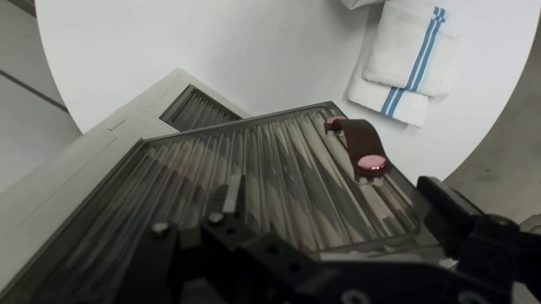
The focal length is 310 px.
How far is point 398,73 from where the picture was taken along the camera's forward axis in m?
0.57

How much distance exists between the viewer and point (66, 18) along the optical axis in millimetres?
560

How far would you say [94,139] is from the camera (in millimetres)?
289

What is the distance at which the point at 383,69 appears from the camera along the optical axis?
0.57 metres

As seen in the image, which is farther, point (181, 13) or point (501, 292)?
point (181, 13)

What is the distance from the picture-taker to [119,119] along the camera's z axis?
343mm

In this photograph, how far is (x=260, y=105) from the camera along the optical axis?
0.63 m

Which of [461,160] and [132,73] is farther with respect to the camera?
[461,160]

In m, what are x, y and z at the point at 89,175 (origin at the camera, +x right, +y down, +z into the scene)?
(-0.143, 0.019, 0.245)

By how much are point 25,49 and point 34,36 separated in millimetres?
115

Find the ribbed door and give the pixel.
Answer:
(271,177)

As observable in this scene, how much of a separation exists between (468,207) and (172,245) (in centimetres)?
11.7

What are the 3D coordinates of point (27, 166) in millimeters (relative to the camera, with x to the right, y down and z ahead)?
(-525, 30, 669)

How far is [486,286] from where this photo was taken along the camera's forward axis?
7.7 cm

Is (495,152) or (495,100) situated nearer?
(495,100)

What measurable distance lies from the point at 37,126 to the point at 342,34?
75.4cm

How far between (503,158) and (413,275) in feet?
6.30

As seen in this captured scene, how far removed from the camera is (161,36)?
1.882ft
